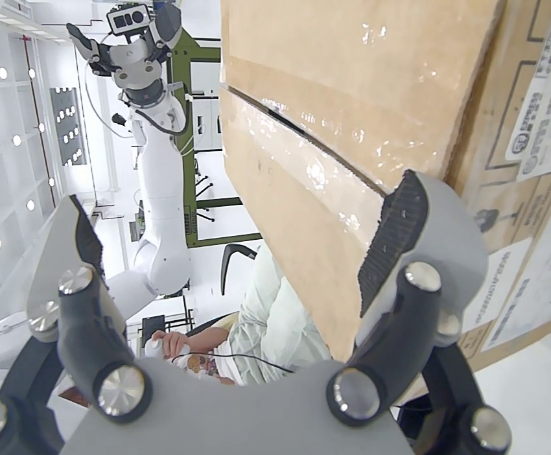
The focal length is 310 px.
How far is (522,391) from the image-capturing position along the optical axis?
0.257m

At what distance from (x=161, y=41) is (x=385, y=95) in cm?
38.7

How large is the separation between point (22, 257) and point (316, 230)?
22.724 ft

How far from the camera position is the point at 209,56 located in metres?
0.840

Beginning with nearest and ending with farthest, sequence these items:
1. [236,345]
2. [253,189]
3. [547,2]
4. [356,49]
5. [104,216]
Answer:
[547,2] → [356,49] → [253,189] → [236,345] → [104,216]

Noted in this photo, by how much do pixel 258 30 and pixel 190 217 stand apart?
85.2cm

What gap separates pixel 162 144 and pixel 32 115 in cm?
716.3

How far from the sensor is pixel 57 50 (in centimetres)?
528.5

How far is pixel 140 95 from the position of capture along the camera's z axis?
44.4 centimetres

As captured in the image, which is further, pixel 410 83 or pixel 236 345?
pixel 236 345

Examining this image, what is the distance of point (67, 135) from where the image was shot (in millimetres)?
5808

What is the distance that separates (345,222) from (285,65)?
0.102 m

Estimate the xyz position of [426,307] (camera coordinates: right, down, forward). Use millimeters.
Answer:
(33, 18, 73)

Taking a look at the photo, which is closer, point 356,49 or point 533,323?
point 356,49

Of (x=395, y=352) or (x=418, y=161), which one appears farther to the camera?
(x=418, y=161)

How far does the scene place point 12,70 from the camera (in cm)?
480.2

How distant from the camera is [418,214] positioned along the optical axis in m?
0.085

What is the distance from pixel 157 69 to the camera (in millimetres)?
417

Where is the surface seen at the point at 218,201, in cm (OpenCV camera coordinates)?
(-26.4, -11.4, 136.3)

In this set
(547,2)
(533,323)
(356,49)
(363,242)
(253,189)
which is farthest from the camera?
(253,189)

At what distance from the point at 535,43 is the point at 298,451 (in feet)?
0.348

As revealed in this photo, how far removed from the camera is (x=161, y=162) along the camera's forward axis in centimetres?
49.0

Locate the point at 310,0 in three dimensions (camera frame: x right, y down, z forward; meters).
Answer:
(0.018, -0.112, 0.138)
